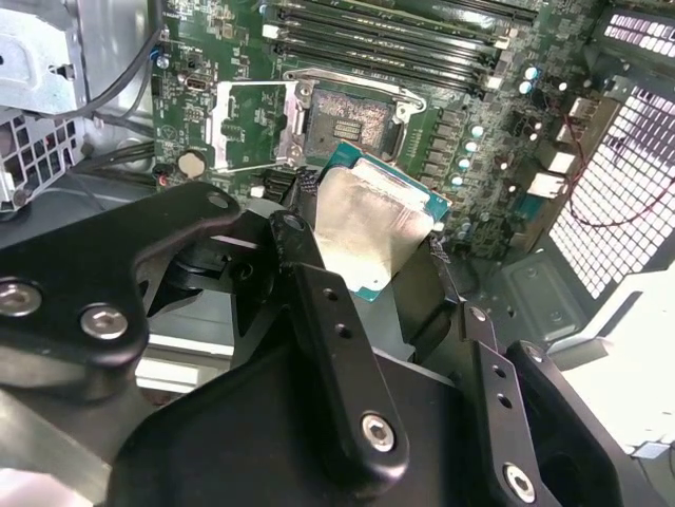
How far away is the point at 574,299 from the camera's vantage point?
0.271 metres

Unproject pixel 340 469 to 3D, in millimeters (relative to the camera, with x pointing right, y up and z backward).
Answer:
(1, -31, -60)

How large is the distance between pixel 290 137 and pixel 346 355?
0.259m

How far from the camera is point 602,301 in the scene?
0.818 feet

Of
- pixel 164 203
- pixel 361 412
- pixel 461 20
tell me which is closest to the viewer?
pixel 361 412

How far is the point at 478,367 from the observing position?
0.299 feet

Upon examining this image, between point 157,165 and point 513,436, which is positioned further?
point 157,165

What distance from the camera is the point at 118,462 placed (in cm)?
5.5

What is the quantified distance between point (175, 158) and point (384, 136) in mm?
163

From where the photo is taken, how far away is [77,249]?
70 millimetres

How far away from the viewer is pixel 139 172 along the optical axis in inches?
13.94

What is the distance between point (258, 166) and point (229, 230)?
0.236 metres

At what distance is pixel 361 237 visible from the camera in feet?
0.477

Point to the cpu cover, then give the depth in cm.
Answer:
[244,129], 31.3 cm

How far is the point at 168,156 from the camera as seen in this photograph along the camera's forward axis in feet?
1.072

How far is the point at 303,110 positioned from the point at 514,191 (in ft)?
0.586

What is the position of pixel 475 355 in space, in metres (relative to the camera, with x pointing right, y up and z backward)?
(0.032, -0.024, -0.095)

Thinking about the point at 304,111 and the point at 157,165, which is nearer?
the point at 304,111
